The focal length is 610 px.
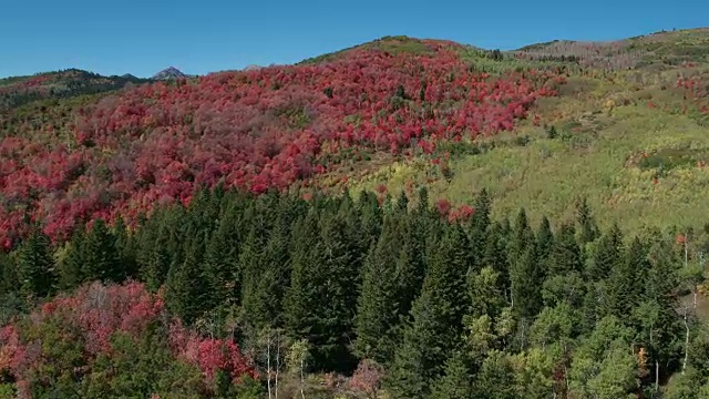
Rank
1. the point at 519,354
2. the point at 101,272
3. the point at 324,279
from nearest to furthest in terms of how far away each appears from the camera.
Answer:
the point at 519,354, the point at 324,279, the point at 101,272

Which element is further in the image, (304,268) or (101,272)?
(101,272)

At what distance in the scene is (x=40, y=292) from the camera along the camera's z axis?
259 ft

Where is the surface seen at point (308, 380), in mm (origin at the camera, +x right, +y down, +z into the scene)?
(-4551, 17930, 60250)

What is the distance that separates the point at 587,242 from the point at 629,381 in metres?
26.9

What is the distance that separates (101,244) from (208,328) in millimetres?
21653

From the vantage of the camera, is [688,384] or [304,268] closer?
[688,384]

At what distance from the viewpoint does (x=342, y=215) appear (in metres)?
79.8

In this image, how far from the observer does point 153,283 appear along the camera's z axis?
7375 cm

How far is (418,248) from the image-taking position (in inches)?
2623

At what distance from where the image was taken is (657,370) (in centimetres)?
4956

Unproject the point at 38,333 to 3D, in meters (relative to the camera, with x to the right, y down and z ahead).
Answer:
(-34.00, 14.35, 65.44)

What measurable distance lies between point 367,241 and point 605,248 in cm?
2653

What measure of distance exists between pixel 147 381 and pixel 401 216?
35.3 metres

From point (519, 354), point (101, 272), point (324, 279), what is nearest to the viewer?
point (519, 354)

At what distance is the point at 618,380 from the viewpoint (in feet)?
142

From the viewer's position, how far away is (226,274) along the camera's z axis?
70.2 metres

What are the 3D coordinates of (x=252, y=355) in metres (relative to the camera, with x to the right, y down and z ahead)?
(-10.29, 15.62, 61.09)

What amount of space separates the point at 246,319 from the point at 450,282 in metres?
21.9

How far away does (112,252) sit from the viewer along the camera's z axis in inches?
3086

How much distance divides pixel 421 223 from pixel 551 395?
31.3 meters

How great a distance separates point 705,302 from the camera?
59031 mm

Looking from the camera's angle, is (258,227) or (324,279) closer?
(324,279)
